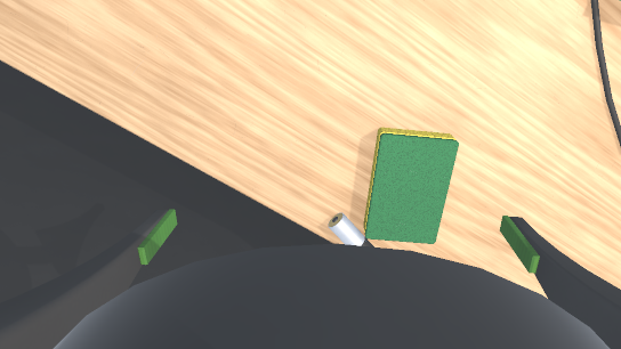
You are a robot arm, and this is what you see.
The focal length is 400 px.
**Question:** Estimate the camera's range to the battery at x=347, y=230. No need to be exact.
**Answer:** 0.41 m

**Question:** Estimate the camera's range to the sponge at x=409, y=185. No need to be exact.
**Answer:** 0.38 m

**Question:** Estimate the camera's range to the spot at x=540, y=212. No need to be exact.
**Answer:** 0.41 m

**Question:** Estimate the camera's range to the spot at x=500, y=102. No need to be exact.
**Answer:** 0.37 m

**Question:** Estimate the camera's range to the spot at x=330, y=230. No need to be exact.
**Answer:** 0.43 m

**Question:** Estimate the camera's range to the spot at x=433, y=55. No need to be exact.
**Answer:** 0.35 m

